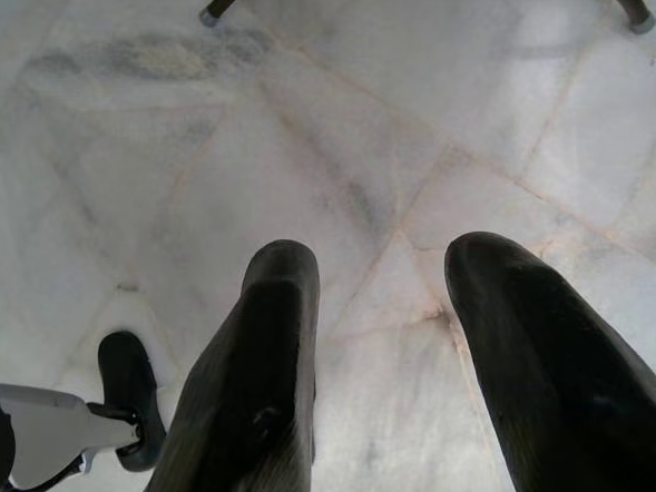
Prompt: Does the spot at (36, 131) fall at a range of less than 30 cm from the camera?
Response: No.

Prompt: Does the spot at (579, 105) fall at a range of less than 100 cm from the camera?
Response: Yes.

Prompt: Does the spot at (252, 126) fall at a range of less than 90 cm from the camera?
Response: Yes.

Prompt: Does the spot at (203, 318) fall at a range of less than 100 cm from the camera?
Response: Yes.

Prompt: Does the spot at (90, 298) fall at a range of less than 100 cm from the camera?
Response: Yes.

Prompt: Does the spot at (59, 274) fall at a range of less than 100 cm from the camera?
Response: Yes.

